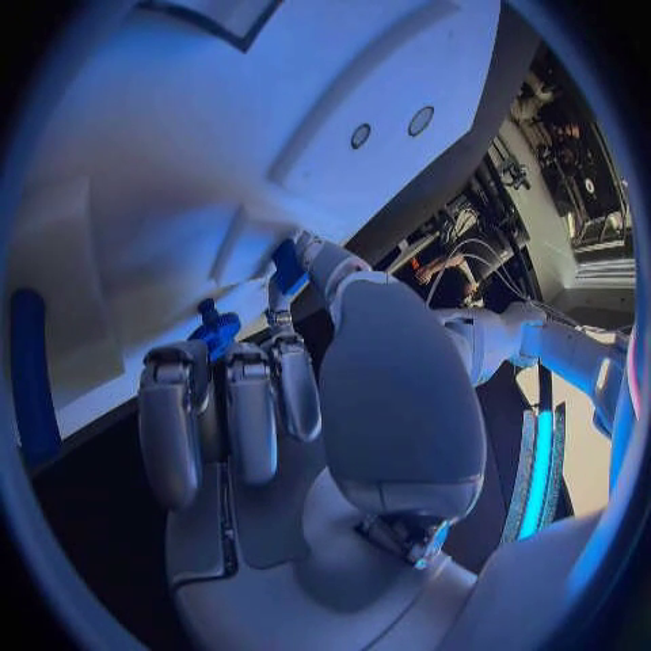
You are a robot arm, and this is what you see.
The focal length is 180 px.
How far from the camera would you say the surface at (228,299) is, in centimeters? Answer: 14.7 cm
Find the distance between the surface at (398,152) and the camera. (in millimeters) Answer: 100 mm
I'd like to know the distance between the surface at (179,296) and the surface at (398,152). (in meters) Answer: 0.165 m
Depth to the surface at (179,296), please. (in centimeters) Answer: 9.6 cm
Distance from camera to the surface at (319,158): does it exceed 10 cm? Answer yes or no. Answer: no
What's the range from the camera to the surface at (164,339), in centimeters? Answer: 11.8 cm
